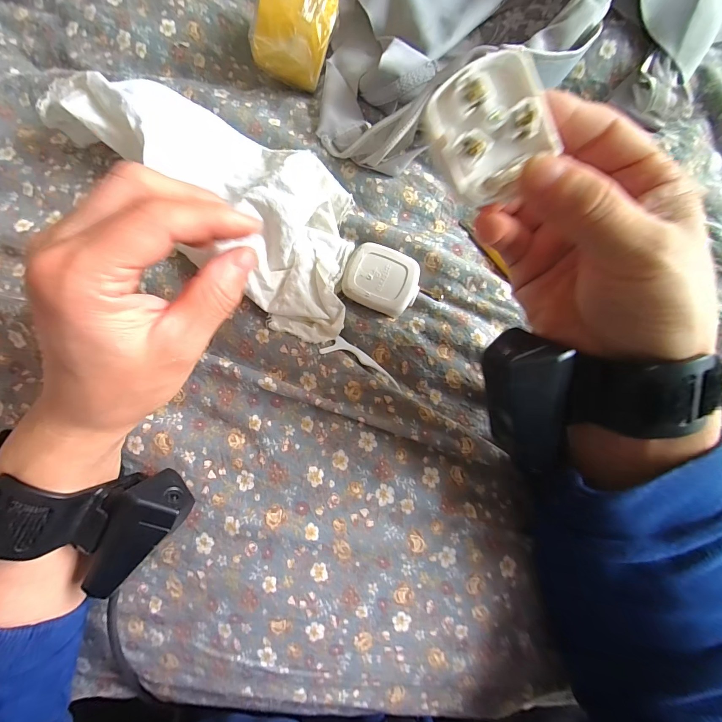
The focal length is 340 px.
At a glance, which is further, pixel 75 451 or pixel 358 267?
pixel 358 267

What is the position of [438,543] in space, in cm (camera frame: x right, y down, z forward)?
(5.0, 11.7, 21.5)

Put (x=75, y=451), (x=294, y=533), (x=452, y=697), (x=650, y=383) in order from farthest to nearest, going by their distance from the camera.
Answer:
(x=452, y=697)
(x=294, y=533)
(x=75, y=451)
(x=650, y=383)

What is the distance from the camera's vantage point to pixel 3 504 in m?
0.16

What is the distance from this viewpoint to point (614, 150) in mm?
145

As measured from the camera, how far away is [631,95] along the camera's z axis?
25.2 cm

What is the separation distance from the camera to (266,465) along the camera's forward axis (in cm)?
21.5

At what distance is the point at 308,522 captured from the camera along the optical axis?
21.1 centimetres

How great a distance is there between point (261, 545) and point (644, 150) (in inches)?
11.17

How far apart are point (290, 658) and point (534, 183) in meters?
0.30

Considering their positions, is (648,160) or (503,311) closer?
(648,160)

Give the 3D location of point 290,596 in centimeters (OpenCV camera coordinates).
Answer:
(-4.4, 14.8, 21.1)

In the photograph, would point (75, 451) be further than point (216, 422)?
No

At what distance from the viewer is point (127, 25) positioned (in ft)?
0.85

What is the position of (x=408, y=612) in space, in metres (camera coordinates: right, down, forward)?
(0.031, 0.161, 0.216)

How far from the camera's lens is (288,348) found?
0.22 m

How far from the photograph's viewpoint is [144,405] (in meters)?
0.16

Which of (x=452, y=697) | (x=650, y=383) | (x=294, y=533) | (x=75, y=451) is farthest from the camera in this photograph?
(x=452, y=697)

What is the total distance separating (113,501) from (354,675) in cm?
18.6

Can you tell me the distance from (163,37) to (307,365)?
28.4 cm

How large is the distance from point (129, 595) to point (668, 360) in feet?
1.09

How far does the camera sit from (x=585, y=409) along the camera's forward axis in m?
0.17

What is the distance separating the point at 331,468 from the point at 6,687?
206mm
